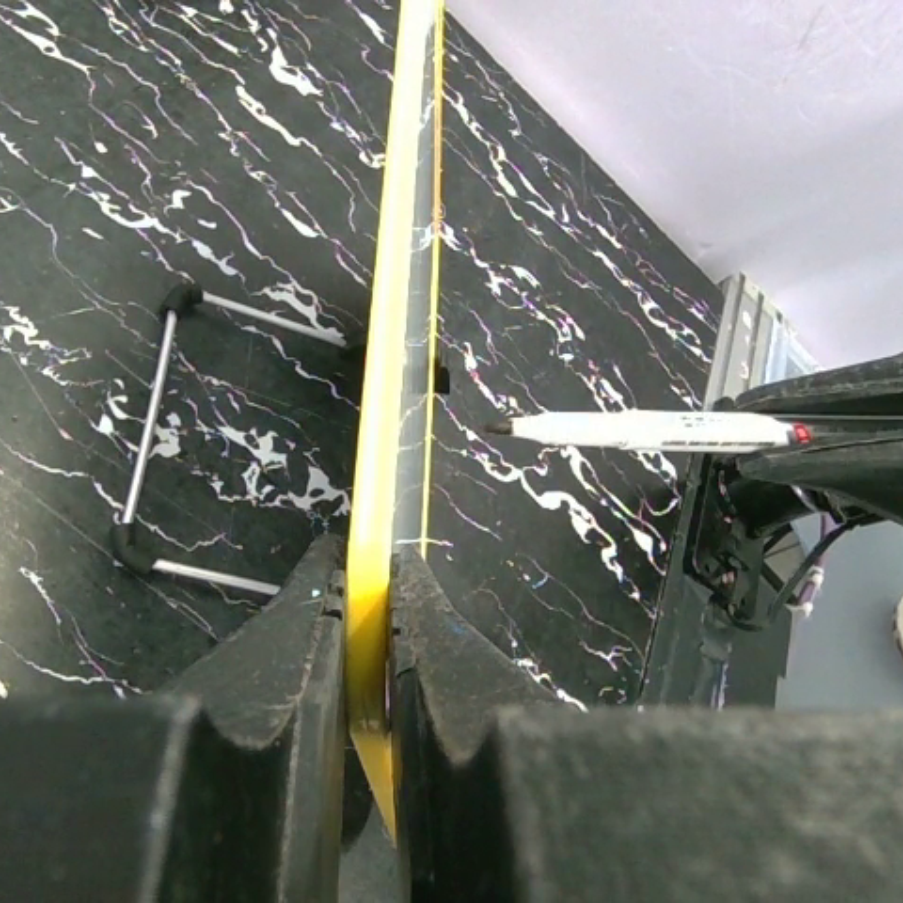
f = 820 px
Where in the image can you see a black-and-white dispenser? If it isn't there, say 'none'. none
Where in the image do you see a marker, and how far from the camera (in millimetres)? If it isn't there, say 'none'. column 649, row 429, 198 mm
